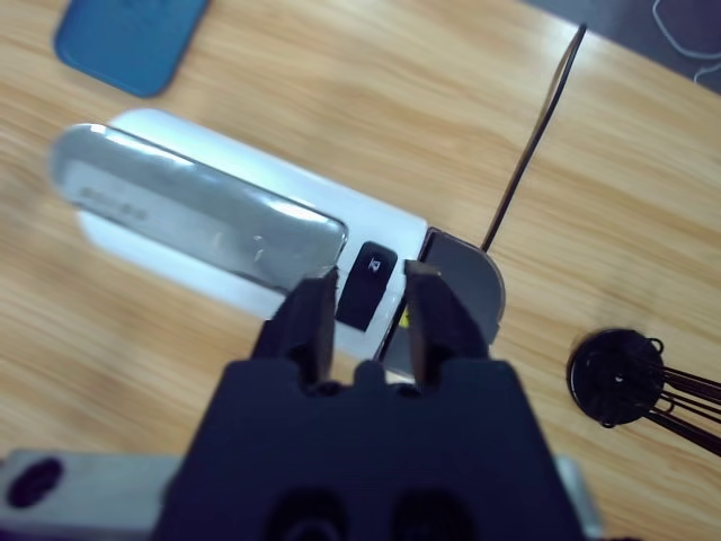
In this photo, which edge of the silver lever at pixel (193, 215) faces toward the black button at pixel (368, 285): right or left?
right
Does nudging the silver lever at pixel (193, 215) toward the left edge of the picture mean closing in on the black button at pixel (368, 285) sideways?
no
